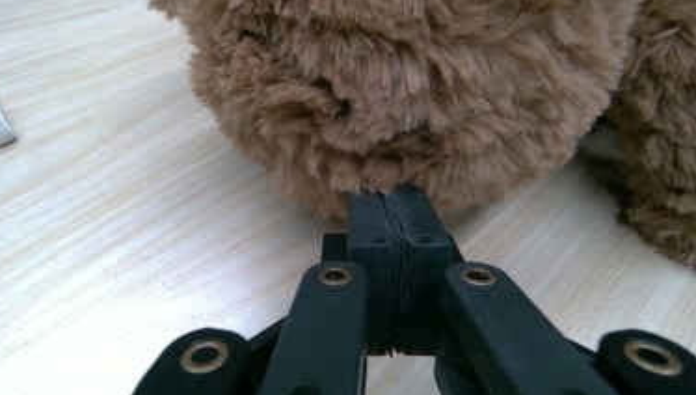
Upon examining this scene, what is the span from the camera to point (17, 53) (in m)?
0.221

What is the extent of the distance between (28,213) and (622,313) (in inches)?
8.22

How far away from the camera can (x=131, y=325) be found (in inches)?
4.75

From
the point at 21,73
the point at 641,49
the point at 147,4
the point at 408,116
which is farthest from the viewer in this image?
the point at 147,4

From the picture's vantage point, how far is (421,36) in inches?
3.90

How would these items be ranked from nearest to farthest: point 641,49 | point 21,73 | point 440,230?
1. point 440,230
2. point 641,49
3. point 21,73

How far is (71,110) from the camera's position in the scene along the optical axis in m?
0.188

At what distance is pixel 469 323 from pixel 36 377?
0.388 feet

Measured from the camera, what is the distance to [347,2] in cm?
9.5

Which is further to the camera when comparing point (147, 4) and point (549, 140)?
point (147, 4)

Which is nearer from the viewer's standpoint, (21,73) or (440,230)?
(440,230)

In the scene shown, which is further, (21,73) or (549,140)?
(21,73)

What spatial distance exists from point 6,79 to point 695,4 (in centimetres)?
29.0

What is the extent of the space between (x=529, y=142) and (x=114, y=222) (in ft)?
0.466

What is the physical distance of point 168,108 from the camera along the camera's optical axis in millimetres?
191

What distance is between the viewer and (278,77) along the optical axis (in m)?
0.092

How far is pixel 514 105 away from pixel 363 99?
0.042 meters

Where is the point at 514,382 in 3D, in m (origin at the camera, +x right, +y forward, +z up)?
(0.020, 0.049, -0.022)

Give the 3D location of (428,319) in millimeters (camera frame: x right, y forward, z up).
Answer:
(16, 81, -24)

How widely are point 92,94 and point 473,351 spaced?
0.698ft

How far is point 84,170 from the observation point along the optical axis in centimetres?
16.2

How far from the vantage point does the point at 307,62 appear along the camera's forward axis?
9.8 centimetres

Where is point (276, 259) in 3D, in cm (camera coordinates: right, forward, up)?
(-2.4, 13.8, -2.1)
